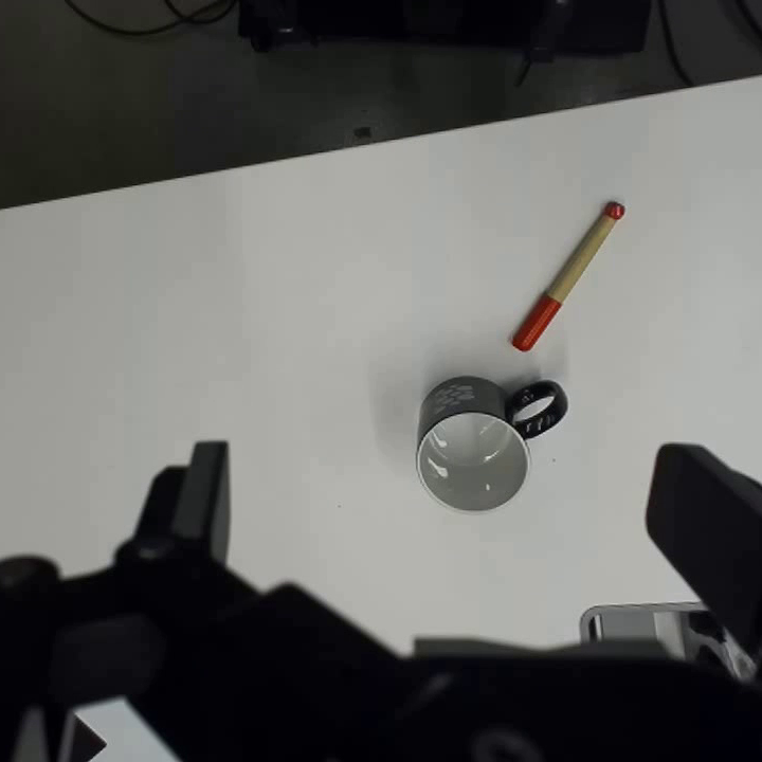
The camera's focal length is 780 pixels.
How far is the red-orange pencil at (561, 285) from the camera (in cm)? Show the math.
Actual size ~ 13.8 cm
Edge pixels: (518, 349), (618, 203)
Size in the image = sqrt((618 - 518)**2 + (349 - 203)**2) = 177 px
Distance = focal length * actual size / size in the image = 780 * 13.8 / 177 = 60.8 cm
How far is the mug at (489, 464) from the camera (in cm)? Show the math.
Actual size ~ 10.9 cm
Edge pixels: (487, 510), (494, 384)
Size in the image = sqrt((494 - 487)**2 + (510 - 384)**2) = 126 px
Distance = focal length * actual size / size in the image = 780 * 10.9 / 126 = 67.5 cm
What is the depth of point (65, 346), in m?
0.755
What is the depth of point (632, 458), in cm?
67.2
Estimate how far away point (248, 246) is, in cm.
69.1
